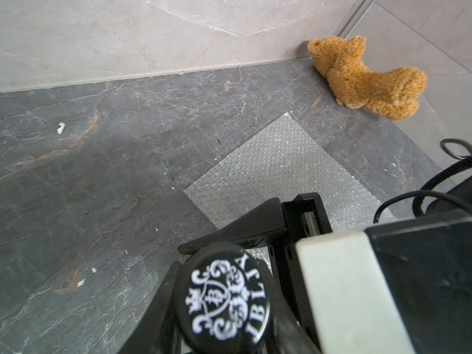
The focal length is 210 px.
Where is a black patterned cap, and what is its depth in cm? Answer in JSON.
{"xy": [226, 292], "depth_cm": 6.3}
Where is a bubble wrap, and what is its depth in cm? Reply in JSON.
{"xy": [277, 166], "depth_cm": 38.7}
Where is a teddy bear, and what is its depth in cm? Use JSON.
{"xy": [368, 78], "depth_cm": 50.5}
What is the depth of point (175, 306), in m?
0.06
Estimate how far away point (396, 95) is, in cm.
45.2
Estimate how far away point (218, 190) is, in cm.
32.1
